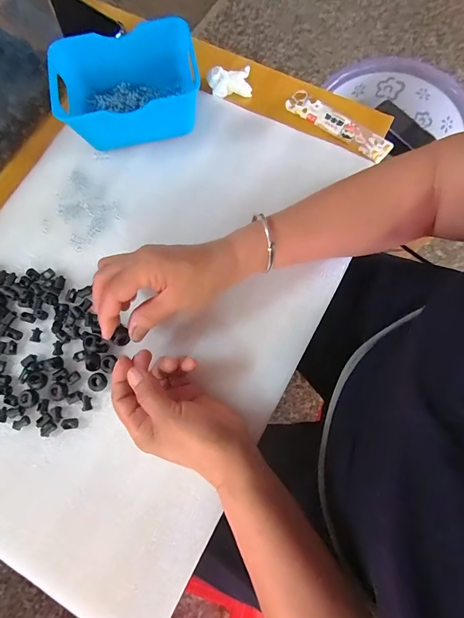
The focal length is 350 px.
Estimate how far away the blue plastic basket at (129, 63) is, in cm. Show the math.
Edge pixels: (50, 102), (199, 72)
Real span ≈ 16.6 cm
Apparent span = √((199 - 50)² + (102 - 72)²) = 152 px
Depth = focal length · real span / apparent span = 350 · 16.6 / 152 = 38.2 cm
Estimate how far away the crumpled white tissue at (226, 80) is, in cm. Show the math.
Edge pixels: (207, 83), (249, 83)
Real span ≈ 5.0 cm
Apparent span = 249 - 207 = 42 px
Depth = focal length · real span / apparent span = 350 · 5.0 / 42 = 41.7 cm
